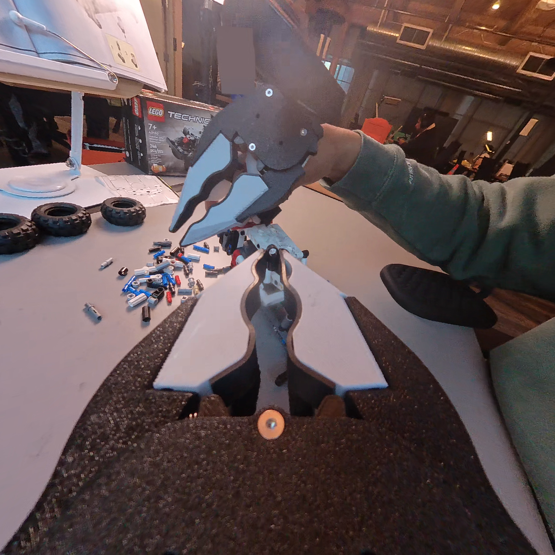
1. I'm checking: point x=231, y=147 further than 0.1 metres from the camera?
[a] Yes
[b] No
[a]
2. Does point x=200, y=306 lie beyond 0.04 metres of the camera?
[a] No
[b] Yes
[b]
3. What's the camera depth reading for point x=207, y=101?
[a] 1.396 metres
[b] 0.311 metres
[c] 0.659 metres
[c]
4. Distance from point x=207, y=101 to point x=183, y=89?
[a] 4.570 metres
[b] 6.601 metres
[a]
5. Could you check which is nearer to the camera, point x=350, y=347 or point x=524, y=139?
[a] point x=524, y=139
[b] point x=350, y=347
[b]
6. how far away is point x=32, y=290 from the camera in this shot
[a] 0.534 metres
[b] 0.346 metres
[c] 0.146 metres
[d] 0.225 metres
[d]
